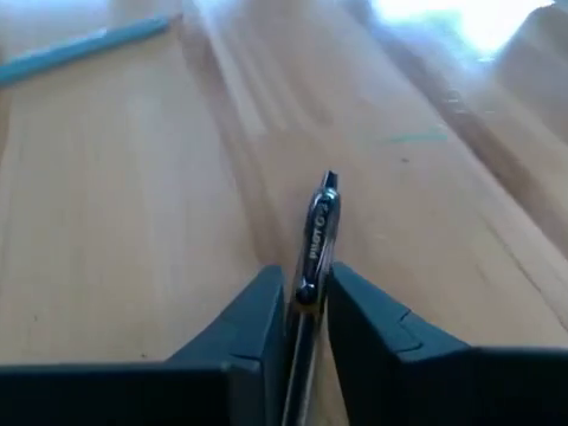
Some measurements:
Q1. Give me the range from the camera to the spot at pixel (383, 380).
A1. 6.3 centimeters.

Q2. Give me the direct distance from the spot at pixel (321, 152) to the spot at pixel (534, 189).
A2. They're about 7.2 centimeters apart.

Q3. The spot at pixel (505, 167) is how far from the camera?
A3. Somewhere near 13.2 centimeters.

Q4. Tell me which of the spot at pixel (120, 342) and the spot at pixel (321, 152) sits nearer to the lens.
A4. the spot at pixel (120, 342)

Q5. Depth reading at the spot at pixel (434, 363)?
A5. Roughly 4.9 centimeters from the viewpoint.

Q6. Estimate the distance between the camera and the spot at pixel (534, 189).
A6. It's about 13.1 centimeters away.

